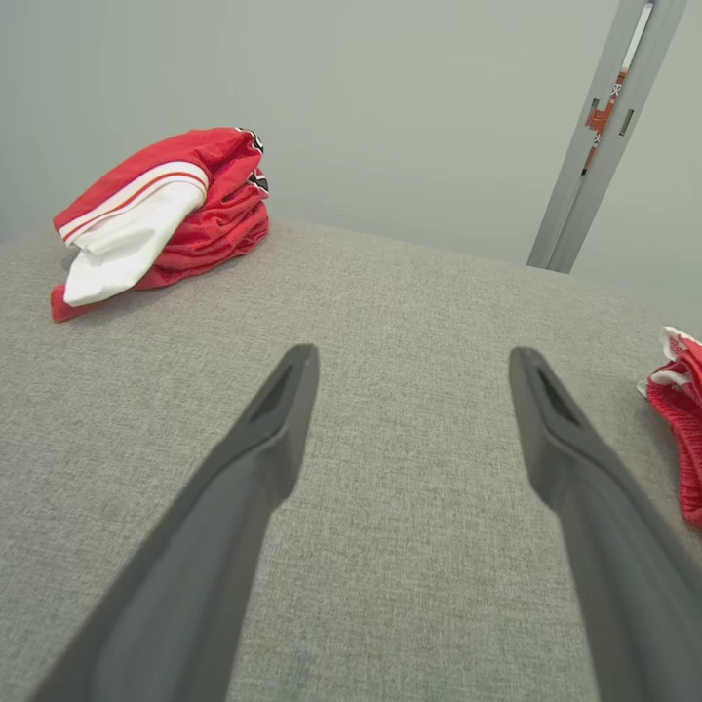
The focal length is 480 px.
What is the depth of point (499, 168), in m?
0.705
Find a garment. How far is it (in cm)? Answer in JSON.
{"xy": [171, 215], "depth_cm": 29.8}
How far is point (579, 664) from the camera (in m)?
0.173
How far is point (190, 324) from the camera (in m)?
0.287
